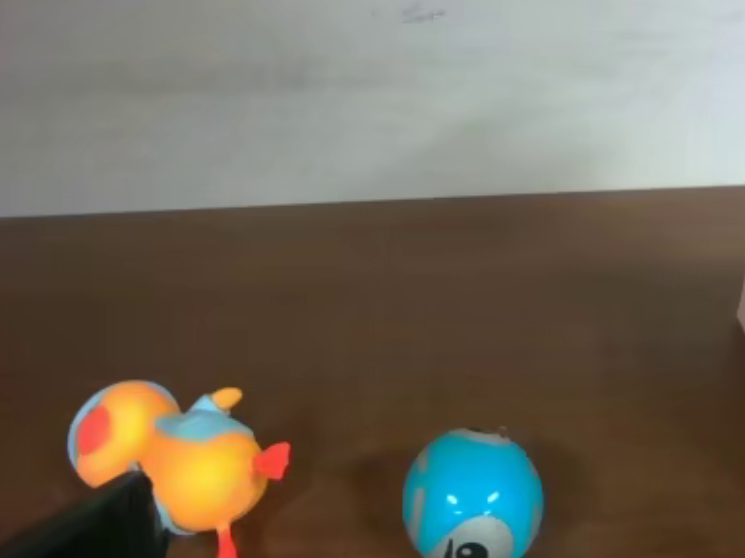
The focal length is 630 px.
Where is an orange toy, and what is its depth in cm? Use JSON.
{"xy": [196, 452], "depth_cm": 27.3}
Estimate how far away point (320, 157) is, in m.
0.602
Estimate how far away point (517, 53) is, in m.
0.554
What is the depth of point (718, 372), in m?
0.378
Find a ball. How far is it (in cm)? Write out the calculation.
Location: (471, 483)
Opposite edges: (403, 502), (542, 502)
Size in pixels = 542 - 403 = 139 px
Real size: about 5.6 cm
Depth = focal length * real size / size in pixels = 630 * 5.6 / 139 = 25.4 cm
